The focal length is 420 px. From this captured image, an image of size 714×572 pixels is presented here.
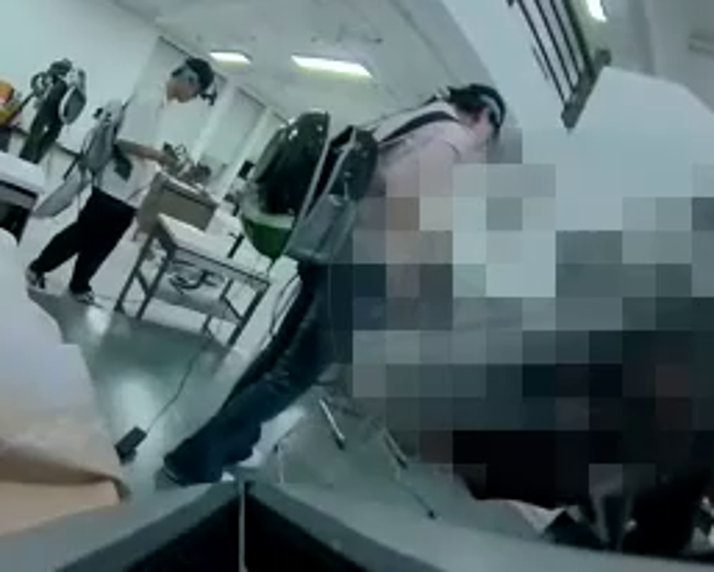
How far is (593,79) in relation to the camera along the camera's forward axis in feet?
13.336

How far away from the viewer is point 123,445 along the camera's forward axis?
1.161 m

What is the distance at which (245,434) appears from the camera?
1.266m

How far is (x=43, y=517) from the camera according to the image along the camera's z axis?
0.508 ft

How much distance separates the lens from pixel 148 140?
1885 millimetres

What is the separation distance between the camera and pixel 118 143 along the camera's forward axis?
1801mm

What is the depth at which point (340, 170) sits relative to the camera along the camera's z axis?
1.120 metres

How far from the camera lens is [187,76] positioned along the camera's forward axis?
1.908m

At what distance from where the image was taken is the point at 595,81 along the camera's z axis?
13.228ft
